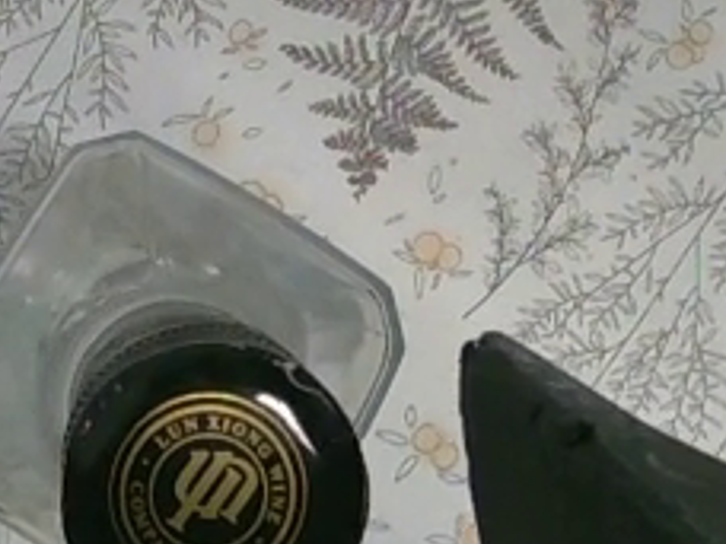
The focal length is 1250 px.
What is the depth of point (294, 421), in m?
0.11
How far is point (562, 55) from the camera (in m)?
0.40
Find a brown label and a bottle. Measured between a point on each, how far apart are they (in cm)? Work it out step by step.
Brown label: pixel (208, 478), depth ≈ 11.2 cm
Bottle: pixel (160, 383), depth ≈ 11.3 cm
Gap across the image ≈ 0.9 cm
Depth gap = 11.3 - 11.2 = 0.1 cm
Straight-line distance = √(gap across the image² + depth gap²) = √(0.9² + 0.1²) = 0.9 cm
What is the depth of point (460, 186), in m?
0.40
